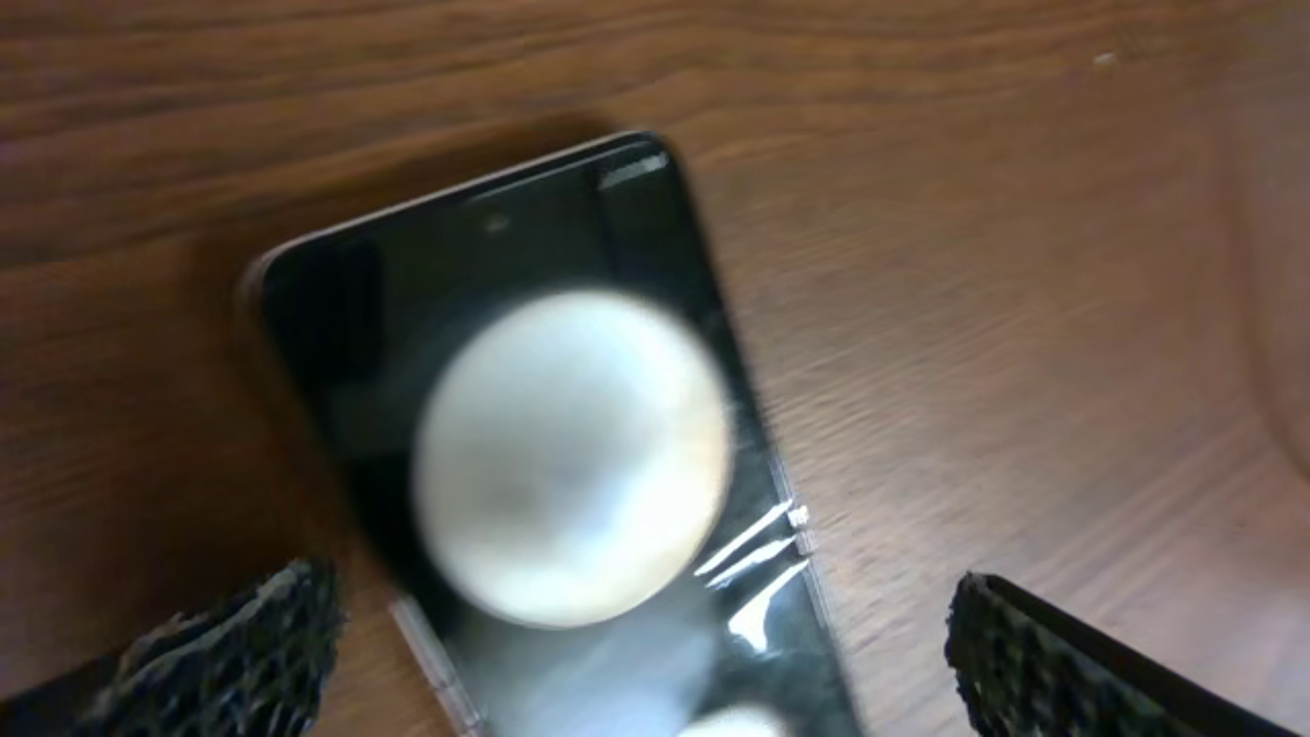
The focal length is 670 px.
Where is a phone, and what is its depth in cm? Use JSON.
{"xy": [379, 289], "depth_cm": 9.0}
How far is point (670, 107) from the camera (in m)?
0.12
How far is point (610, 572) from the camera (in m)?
0.11
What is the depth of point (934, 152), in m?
0.15
